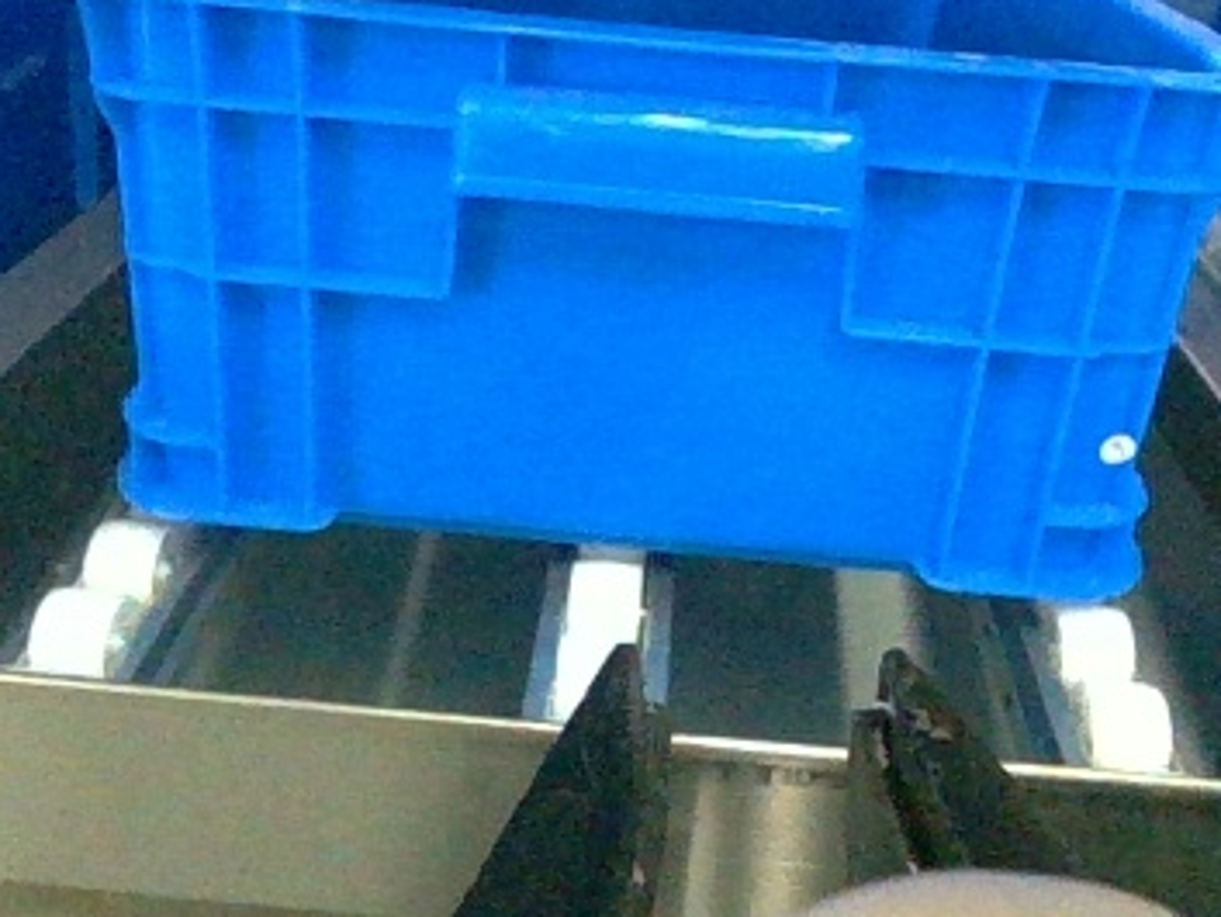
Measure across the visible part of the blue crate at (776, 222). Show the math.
True span ≈ 28.2 cm
Opposite edges: (119, 164), (1191, 260)
Span in pixels = √((1191 − 119)² + (260 − 164)²) = 1076 px
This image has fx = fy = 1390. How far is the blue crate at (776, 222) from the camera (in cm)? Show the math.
Distance from the camera = focal length × true span ÷ span in pixels = 1390 × 28.2 ÷ 1076 = 36.4 cm
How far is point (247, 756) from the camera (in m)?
0.323
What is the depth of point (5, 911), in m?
0.349
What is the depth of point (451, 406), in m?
0.392
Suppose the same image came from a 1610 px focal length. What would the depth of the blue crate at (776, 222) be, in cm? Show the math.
Distance from the camera = focal length × true span ÷ span in pixels = 1610 × 28.2 ÷ 1076 = 42.2 cm
